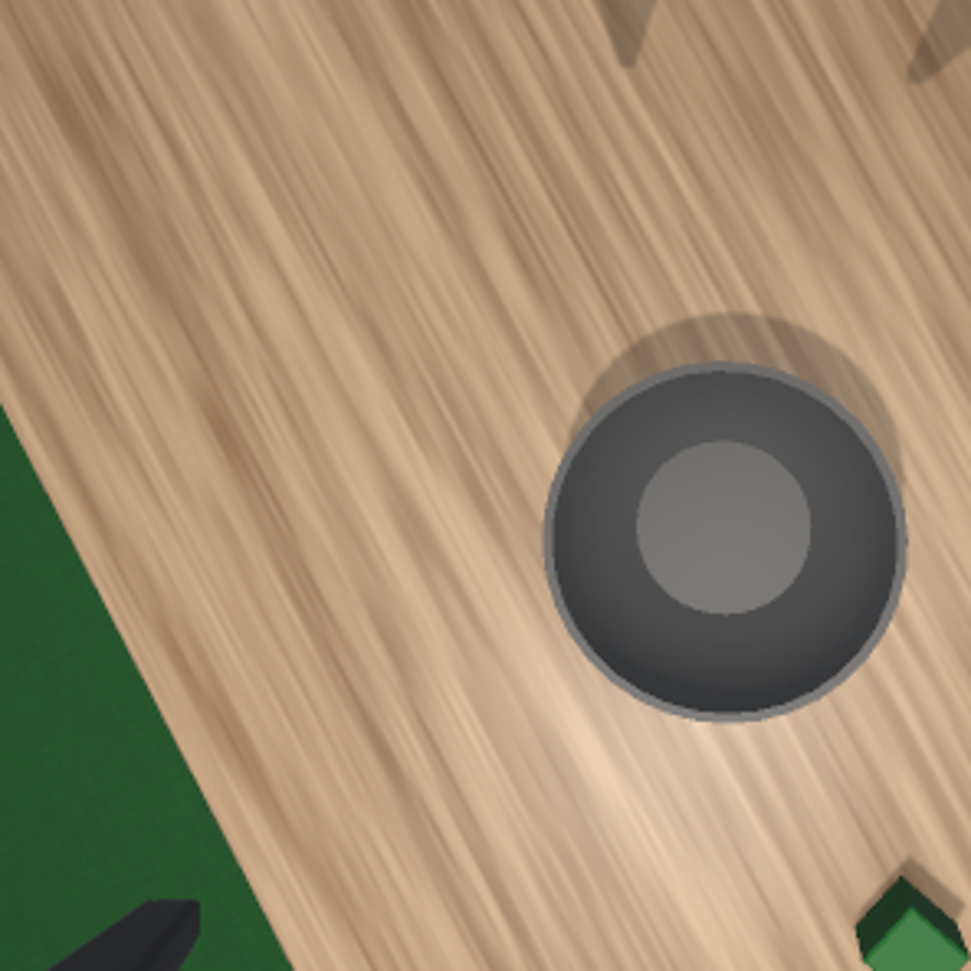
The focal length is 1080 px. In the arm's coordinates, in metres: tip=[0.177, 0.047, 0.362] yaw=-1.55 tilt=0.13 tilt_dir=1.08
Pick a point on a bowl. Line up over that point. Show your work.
Bowl: at (726, 542)
Where the gripper would land: (702, 515)
Offset right in the picture ≈ 0.008 m
Offset up in the picture ≈ -0.009 m
Picture right, in the arm's axes = (cos(yaw), sin(yaw)) = (cos(-1.55), sin(-1.55)) = (0.021, -1.000)
Picture up, in the arm's axes = (-sin(yaw), cos(yaw)) = (1.000, 0.021)
Move = offset right × picture right + offset up × picture up = 0.008 × (0.021, -1.000) + (-0.009) × (1.000, 0.021) = (-0.009, -0.008) m
Goal = tip + move = (0.177, 0.047) + (-0.009, -0.008) = (0.168, 0.039) m
Length of the move = √((-0.009)² + (-0.008)²) = 0.012 m
Lined up before moving (within 0.02 m)? 0.012 < 0.02, so yes
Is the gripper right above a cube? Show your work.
Cube: at (910, 943)
Where the gripper would land: (702, 515)
Offset right in the picture ≈ 0.067 m
Offset up in the picture ≈ -0.126 m
Picture right, in the arm's axes = (cos(yaw), sin(yaw)) = (cos(-1.55), sin(-1.55)) = (0.021, -1.000)
Picture up, in the arm's axes = (-sin(yaw), cos(yaw)) = (1.000, 0.021)
Move = offset right × picture right + offset up × picture up = 0.067 × (0.021, -1.000) + (-0.126) × (1.000, 0.021) = (-0.125, -0.070) m
Goal = tip + move = (0.177, 0.047) + (-0.125, -0.070) = (0.052, -0.023) m
Length of the move = √((-0.125)² + (-0.070)²) = 0.143 m
Lined up (within 0.02 m)? 0.143 ≥ 0.02, so no
